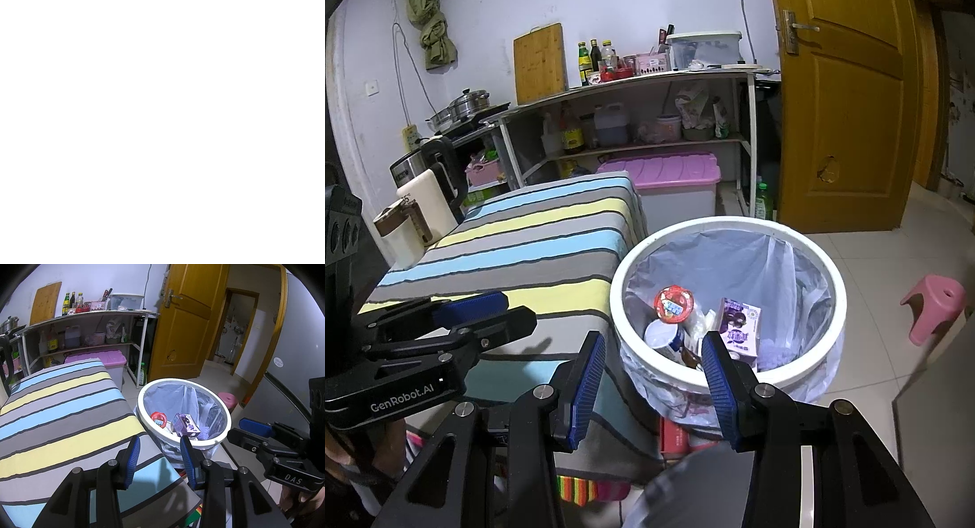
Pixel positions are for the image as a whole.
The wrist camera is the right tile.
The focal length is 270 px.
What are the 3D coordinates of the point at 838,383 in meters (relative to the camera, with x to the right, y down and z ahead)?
(0.550, 0.343, 0.600)

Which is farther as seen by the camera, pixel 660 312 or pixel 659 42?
pixel 659 42

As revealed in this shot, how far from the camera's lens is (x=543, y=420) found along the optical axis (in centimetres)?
6.6

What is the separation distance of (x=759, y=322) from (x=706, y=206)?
31.32 inches

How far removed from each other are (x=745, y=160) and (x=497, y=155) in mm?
1168

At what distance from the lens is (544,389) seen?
3.01 inches

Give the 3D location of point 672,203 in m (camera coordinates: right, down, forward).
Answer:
(0.086, -0.231, 1.027)

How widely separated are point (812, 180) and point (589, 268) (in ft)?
3.48

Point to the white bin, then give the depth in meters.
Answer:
(787,375), 0.172 meters

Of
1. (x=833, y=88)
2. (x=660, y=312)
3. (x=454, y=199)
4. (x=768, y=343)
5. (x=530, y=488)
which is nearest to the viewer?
(x=530, y=488)

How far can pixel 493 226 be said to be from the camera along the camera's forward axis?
46.6 cm

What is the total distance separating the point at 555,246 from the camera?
0.37 metres

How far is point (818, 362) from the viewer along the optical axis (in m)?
0.17

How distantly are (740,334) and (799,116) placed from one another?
948mm

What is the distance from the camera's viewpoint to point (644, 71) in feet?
3.40

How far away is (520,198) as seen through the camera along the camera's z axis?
54.4 cm

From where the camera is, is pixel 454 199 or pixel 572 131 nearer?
pixel 454 199

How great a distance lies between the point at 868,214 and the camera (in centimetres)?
102.9
